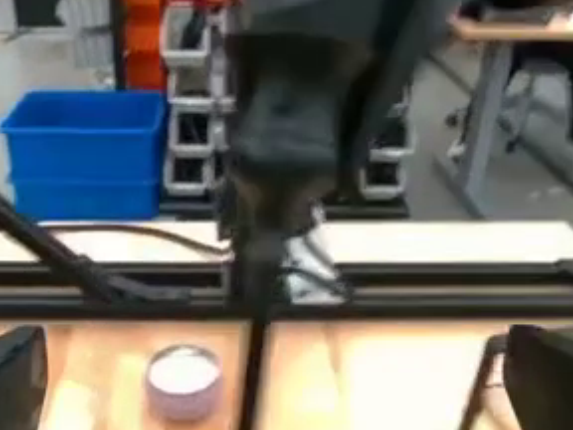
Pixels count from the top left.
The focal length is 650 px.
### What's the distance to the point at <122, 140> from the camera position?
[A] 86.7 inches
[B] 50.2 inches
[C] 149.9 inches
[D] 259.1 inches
A

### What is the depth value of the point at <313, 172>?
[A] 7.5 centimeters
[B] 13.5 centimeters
B

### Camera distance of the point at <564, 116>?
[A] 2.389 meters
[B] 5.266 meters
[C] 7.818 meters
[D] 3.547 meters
D

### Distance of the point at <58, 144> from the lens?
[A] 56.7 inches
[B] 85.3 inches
B

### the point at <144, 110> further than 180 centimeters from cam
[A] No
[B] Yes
B

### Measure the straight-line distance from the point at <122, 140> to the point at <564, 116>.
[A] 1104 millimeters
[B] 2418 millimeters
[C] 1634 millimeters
B

